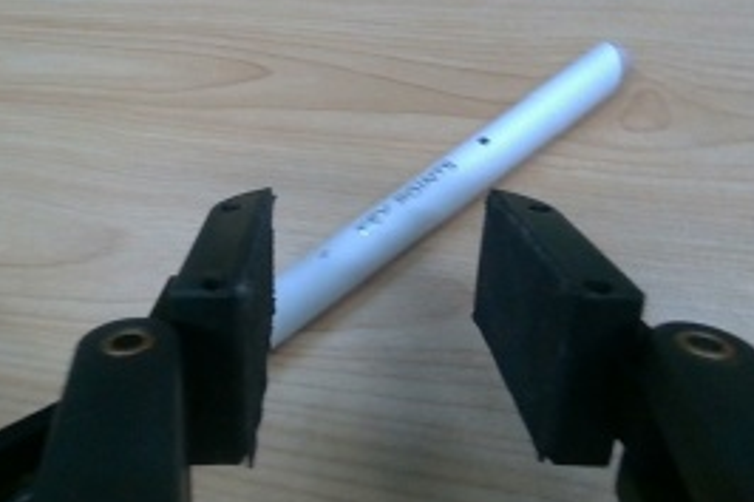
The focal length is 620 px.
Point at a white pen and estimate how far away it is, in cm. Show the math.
Location: (435, 194)
Edges: (425, 168), (457, 211)
Apparent size = √((457 - 425)² + (211 - 168)²) = 54 px
Real size ≈ 1.3 cm
Distance from the camera = focal length · real size / apparent size = 620 · 1.3 / 54 = 14.9 cm
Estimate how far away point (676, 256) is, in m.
0.14
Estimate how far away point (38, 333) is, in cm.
15.3
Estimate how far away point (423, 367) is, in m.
0.14
